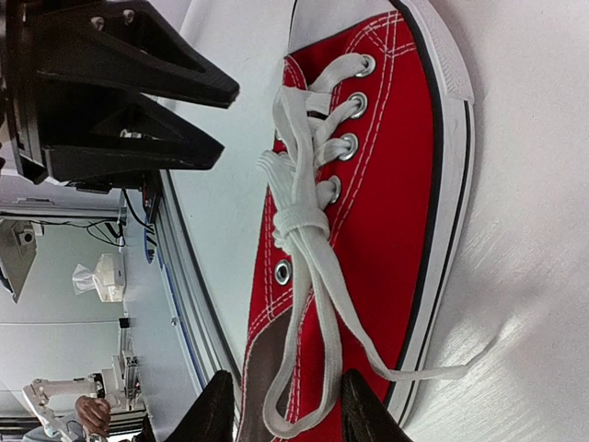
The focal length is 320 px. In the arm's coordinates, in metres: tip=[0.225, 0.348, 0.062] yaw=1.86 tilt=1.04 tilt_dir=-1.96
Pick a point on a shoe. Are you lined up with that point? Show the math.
Shoe: pixel (369, 165)
Going straight down, the gripper lands at: (294, 380)
Gap right in the picture ≈ 0.016 m
Gap up in the picture ≈ 0.069 m
Picture right, in the arm's axes = (cos(yaw), sin(yaw)) = (cos(1.86), sin(1.86)) = (-0.285, 0.958)
Picture up, in the arm's axes = (-sin(yaw), cos(yaw)) = (-0.958, -0.285)
Move = gap right × picture right + gap up × picture up = 0.016 × (-0.285, 0.958) + 0.069 × (-0.958, -0.285) = (-0.071, -0.004) m
Target = tip + move = (0.225, 0.348) + (-0.071, -0.004) = (0.154, 0.344) m
Length of the move = √((-0.071)² + (-0.004)²) = 0.071 m
Lined up (within 0.02 m)? 0.071 ≥ 0.02, so no
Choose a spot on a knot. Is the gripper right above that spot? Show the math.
Knot: pixel (297, 216)
Going straight down, the gripper lands at: (294, 380)
Gap right in the picture ≈ -0.002 m
Gap up in the picture ≈ 0.054 m
Picture right, in the arm's axes = (cos(yaw), sin(yaw)) = (cos(1.86), sin(1.86)) = (-0.285, 0.958)
Picture up, in the arm's axes = (-sin(yaw), cos(yaw)) = (-0.958, -0.285)
Move = gap right × picture right + gap up × picture up = -0.002 × (-0.285, 0.958) + 0.054 × (-0.958, -0.285) = (-0.051, -0.017) m
Target = tip + move = (0.225, 0.348) + (-0.051, -0.017) = (0.174, 0.331) m
Length of the move = √((-0.051)² + (-0.017)²) = 0.054 m
Lined up (within 0.02 m)? 0.054 ≥ 0.02, so no
